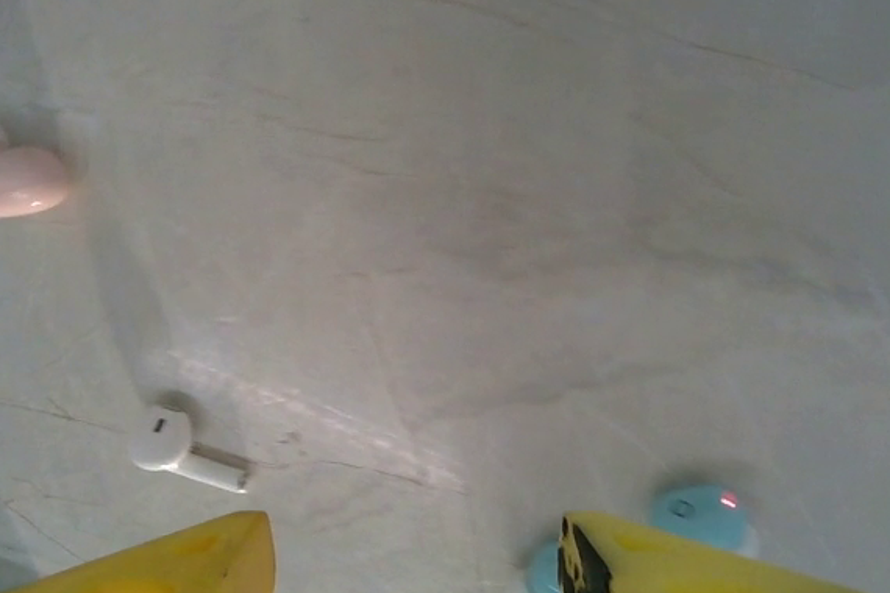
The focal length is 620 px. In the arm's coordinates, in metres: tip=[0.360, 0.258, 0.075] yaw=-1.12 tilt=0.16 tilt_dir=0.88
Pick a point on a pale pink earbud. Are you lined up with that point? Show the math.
Pale pink earbud: at (10, 178)
Going straight down, the gripper lands at: (429, 380)
Error right in the picture: about -0.090 m
Error up in the picture: about 0.051 m
Picture right, in the arm's axes = (cos(yaw), sin(yaw)) = (cos(-1.12), sin(-1.12)) = (0.436, -0.900)
Picture up, in the arm's axes = (-sin(yaw), cos(yaw)) = (0.900, 0.436)
Move = error right * picture right + error up * picture up = -0.090 * (0.436, -0.900) + 0.051 * (0.900, 0.436) = (0.007, 0.103) m
Target = tip + move = (0.360, 0.258) + (0.007, 0.103) = (0.367, 0.361) m
Length of the move = sqrt(0.007^2 + 0.103^2) = 0.103 m
Lined up (within 0.02 m)? 0.103 >= 0.02, so no
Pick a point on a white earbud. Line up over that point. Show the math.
White earbud: at (186, 451)
Going straight down, the gripper lands at: (429, 380)
Error right in the picture: about -0.063 m
Error up in the picture: about -0.020 m
Picture right, in the arm's axes = (cos(yaw), sin(yaw)) = (cos(-1.12), sin(-1.12)) = (0.436, -0.900)
Picture up, in the arm's axes = (-sin(yaw), cos(yaw)) = (0.900, 0.436)
Move = error right * picture right + error up * picture up = -0.063 * (0.436, -0.900) + (-0.020) * (0.900, 0.436) = (-0.045, 0.048) m
Target = tip + move = (0.360, 0.258) + (-0.045, 0.048) = (0.315, 0.306) m
Length of the move = sqrt((-0.045)^2 + 0.048^2) = 0.066 m
Lined up before moving (within 0.02 m)? 0.066 >= 0.02, so no
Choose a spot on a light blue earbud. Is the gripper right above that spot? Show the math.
Light blue earbud: at (694, 517)
Going straight down, the gripper lands at: (429, 380)
Error right in the picture: about 0.063 m
Error up in the picture: about -0.028 m
Picture right, in the arm's axes = (cos(yaw), sin(yaw)) = (cos(-1.12), sin(-1.12)) = (0.436, -0.900)
Picture up, in the arm's axes = (-sin(yaw), cos(yaw)) = (0.900, 0.436)
Move = error right * picture right + error up * picture up = 0.063 * (0.436, -0.900) + (-0.028) * (0.900, 0.436) = (0.002, -0.069) m
Target = tip + move = (0.360, 0.258) + (0.002, -0.069) = (0.362, 0.189) m
Length of the move = sqrt(0.002^2 + (-0.069)^2) = 0.069 m
Lined up (within 0.02 m)? 0.069 >= 0.02, so no
